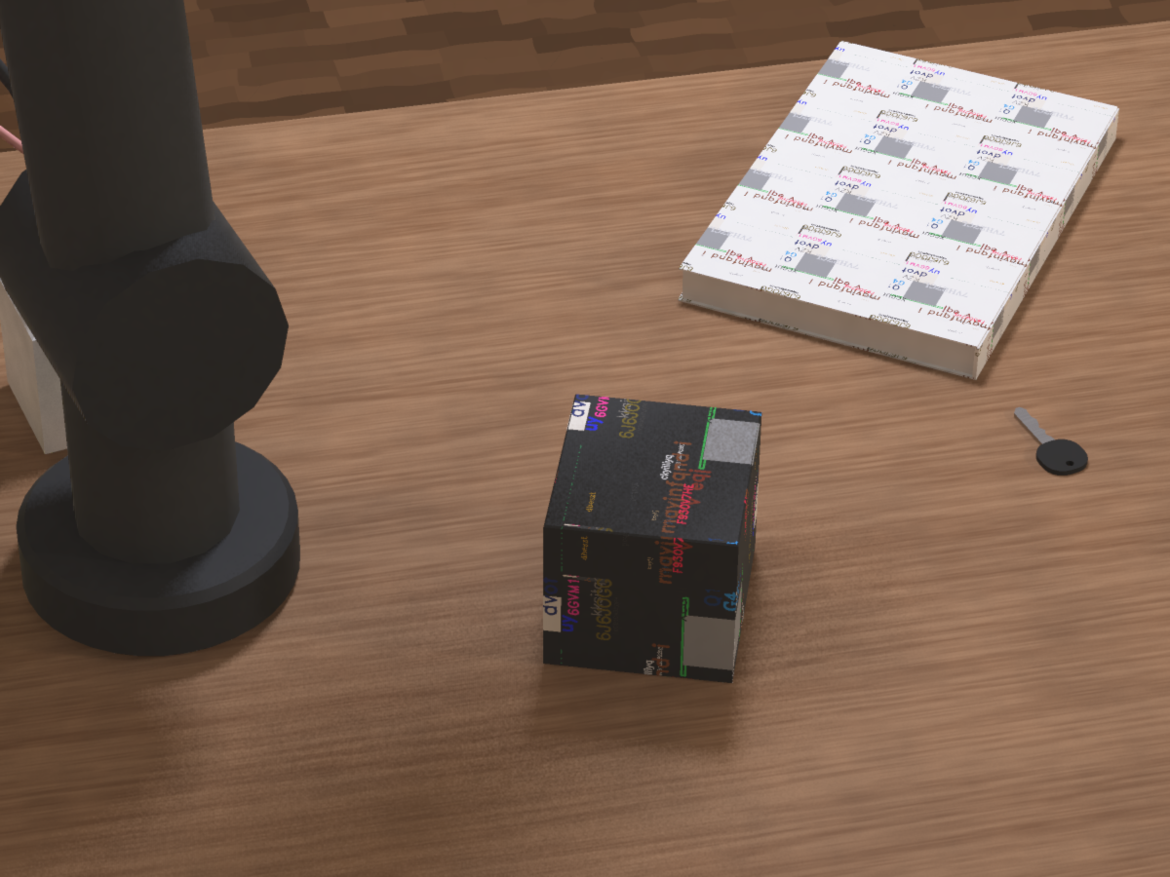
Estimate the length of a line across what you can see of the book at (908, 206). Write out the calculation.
Physical span ≈ 16.3 cm
Edges: (753, 165), (1053, 245)
Span in pixels = √((1053 - 753)² + (245 - 165)²) = 310 px
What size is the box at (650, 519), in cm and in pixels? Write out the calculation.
Physical span ≈ 12.3 cm
Edges: (635, 672), (662, 403)
Span in pixels = √((662 - 635)² + (672 - 403)²) = 270 px
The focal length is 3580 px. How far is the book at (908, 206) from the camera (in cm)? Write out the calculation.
Depth = focal length · physical span / span in pixels = 3580 · 16.3 / 310 = 188.2 cm
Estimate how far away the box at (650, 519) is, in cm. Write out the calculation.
Depth = focal length · physical span / span in pixels = 3580 · 12.3 / 270 = 163.1 cm
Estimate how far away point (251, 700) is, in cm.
158.8
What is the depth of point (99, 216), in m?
1.483
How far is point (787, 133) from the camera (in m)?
1.904
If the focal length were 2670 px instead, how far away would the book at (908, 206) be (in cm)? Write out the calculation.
Depth = focal length · physical span / span in pixels = 2670 · 16.3 / 310 = 140.4 cm
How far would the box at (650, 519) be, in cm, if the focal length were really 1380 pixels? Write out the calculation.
Depth = focal length · physical span / span in pixels = 1380 · 12.3 / 270 = 62.9 cm
